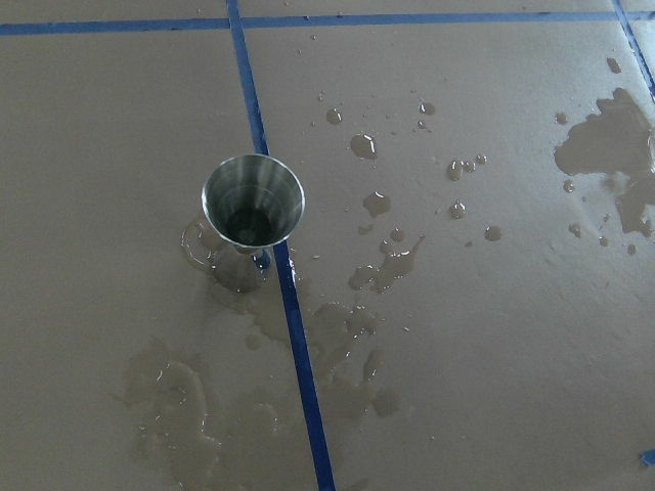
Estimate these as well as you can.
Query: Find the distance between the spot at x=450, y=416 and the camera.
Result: 33.5 cm.
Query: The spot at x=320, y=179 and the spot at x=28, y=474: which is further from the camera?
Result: The spot at x=320, y=179.
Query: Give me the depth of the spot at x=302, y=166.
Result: 36.3 cm.
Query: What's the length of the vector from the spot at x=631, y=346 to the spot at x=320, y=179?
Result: 28.4 cm.
